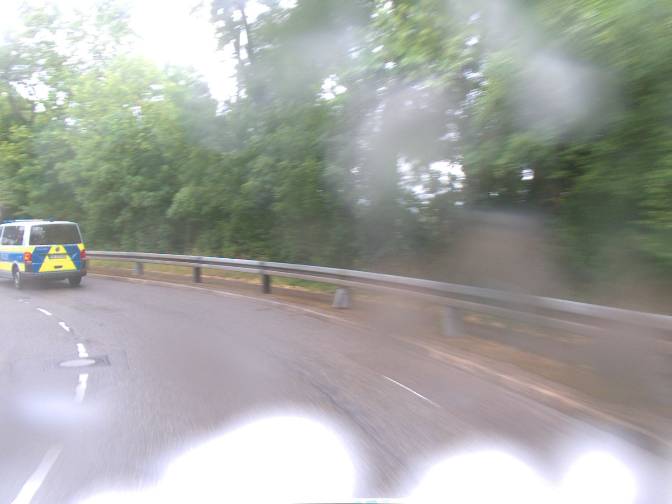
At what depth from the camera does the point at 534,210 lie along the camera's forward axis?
1295 cm

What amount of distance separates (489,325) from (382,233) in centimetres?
739

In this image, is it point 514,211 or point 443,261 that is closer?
point 514,211

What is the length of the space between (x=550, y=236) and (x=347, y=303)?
13.0ft

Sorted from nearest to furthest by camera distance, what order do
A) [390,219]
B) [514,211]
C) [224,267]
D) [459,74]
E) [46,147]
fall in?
[459,74] → [514,211] → [390,219] → [224,267] → [46,147]

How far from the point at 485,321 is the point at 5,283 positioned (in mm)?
17264

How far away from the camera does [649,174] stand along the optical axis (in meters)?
9.17

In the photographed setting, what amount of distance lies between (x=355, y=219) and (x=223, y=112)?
6.54m

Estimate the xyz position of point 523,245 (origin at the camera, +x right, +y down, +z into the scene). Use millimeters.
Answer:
(3607, -119, 13002)

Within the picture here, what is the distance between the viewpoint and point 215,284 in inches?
741

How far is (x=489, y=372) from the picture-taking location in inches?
294

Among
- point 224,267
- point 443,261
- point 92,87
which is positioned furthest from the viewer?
point 92,87

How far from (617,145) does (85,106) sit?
78.8 ft

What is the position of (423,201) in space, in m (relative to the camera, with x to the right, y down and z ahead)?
(2.47, -1.35, 18.97)

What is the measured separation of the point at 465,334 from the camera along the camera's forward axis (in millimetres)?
9359

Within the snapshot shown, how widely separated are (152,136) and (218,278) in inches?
347

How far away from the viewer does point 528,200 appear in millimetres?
12875

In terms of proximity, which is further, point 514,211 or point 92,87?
point 92,87

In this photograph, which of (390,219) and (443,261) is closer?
(443,261)

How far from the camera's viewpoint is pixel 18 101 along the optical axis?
117 ft

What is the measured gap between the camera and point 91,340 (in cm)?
1106

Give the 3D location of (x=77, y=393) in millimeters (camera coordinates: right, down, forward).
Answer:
(-2795, 1453, 7369)

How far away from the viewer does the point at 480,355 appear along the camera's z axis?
8059 millimetres
